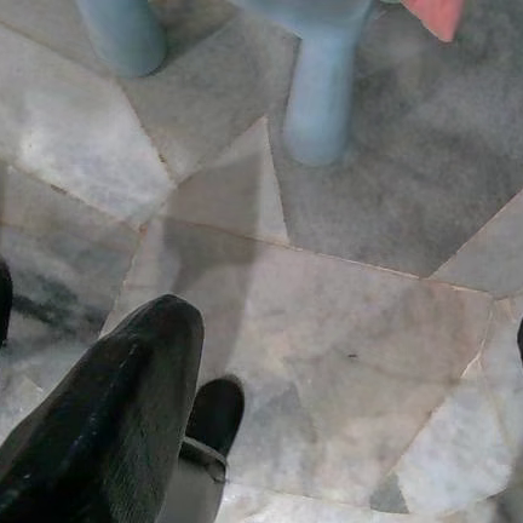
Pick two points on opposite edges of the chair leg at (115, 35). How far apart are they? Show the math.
Physical size ≈ 8.2 cm
Edges: (93, 44), (157, 20)
Apparent size = √((157 - 93)² + (44 - 20)²) = 68 px
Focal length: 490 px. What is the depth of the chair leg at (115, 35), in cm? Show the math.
Distance from the camera = focal length · physical size / apparent size = 490 · 8.2 / 68 = 59.1 cm
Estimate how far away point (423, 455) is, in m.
0.655
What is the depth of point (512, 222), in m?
0.682
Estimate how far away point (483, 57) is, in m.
0.690
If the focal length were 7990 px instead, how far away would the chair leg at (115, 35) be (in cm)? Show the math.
Distance from the camera = focal length · physical size / apparent size = 7990 · 8.2 / 68 = 963.5 cm
